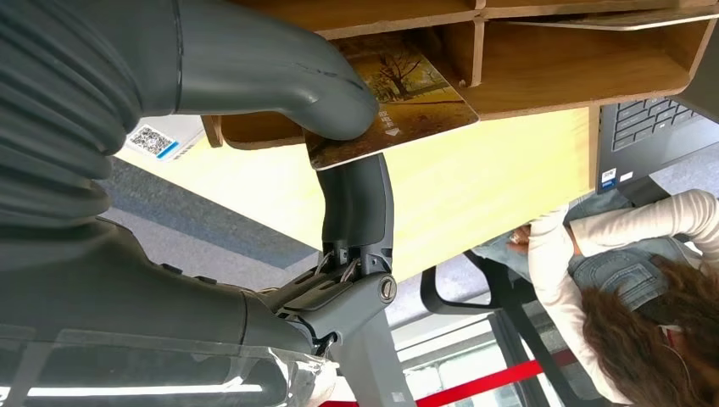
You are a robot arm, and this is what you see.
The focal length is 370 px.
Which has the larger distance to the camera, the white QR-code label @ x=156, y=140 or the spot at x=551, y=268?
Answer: spot at x=551, y=268
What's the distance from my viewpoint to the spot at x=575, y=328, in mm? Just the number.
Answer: 824
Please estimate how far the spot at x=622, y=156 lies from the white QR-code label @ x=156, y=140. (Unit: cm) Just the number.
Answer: 49.3
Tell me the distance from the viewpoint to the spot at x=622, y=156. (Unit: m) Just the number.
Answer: 0.434
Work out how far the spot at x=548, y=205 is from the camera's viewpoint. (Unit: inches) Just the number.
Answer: 20.5
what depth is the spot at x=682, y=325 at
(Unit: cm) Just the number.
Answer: 71.4
